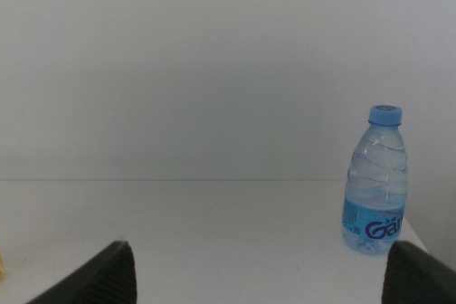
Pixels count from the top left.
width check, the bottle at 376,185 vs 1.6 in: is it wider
yes

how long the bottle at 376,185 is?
6.5 in end to end.

